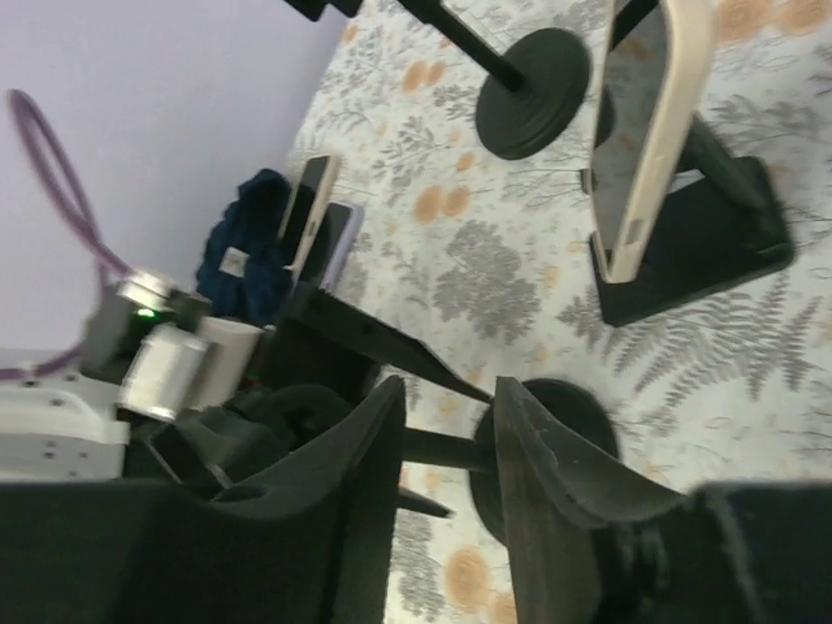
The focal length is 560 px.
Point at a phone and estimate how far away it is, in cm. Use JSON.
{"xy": [304, 213], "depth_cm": 70.0}
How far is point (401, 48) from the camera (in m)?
0.66
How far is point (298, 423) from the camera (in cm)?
24.0
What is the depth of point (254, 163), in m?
0.83
